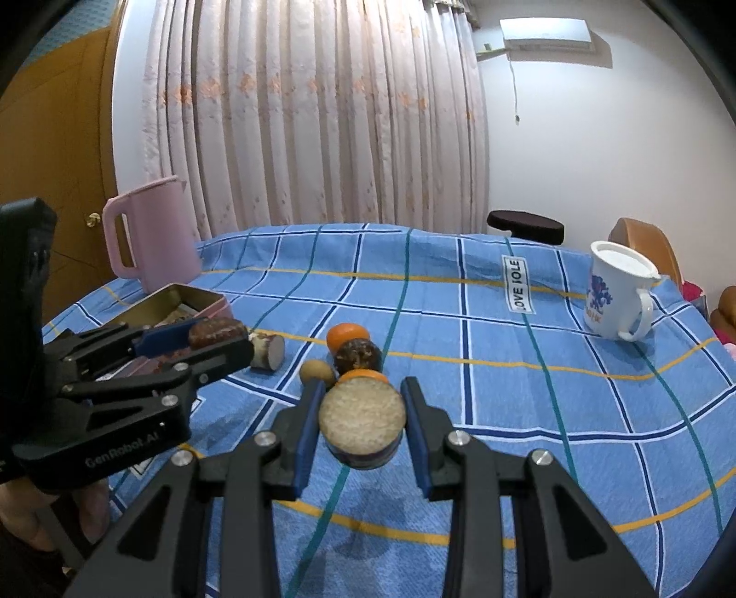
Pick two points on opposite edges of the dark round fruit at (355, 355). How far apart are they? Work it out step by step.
Physical span ≈ 3.7 cm
Opposite edges: (334, 358), (380, 353)
Span in the image = √((380 − 334)² + (358 − 353)²) = 46 px
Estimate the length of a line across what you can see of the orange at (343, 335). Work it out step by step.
Physical span ≈ 3.6 cm
Opposite edges: (326, 343), (363, 327)
Span in the image = √((363 − 326)² + (343 − 327)²) = 40 px
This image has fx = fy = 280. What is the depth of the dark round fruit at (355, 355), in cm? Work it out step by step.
Depth = focal length × physical span ÷ span in the image = 280 × 3.7 ÷ 46 = 22.5 cm
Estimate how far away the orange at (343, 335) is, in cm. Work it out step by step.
Depth = focal length × physical span ÷ span in the image = 280 × 3.6 ÷ 40 = 25.2 cm
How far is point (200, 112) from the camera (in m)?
0.78
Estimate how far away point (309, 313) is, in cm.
33.3
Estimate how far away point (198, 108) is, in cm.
76.2
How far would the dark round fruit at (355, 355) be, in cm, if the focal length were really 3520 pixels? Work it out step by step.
Depth = focal length × physical span ÷ span in the image = 3520 × 3.7 ÷ 46 = 283.1 cm
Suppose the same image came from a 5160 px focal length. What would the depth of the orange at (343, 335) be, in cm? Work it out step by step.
Depth = focal length × physical span ÷ span in the image = 5160 × 3.6 ÷ 40 = 464.4 cm
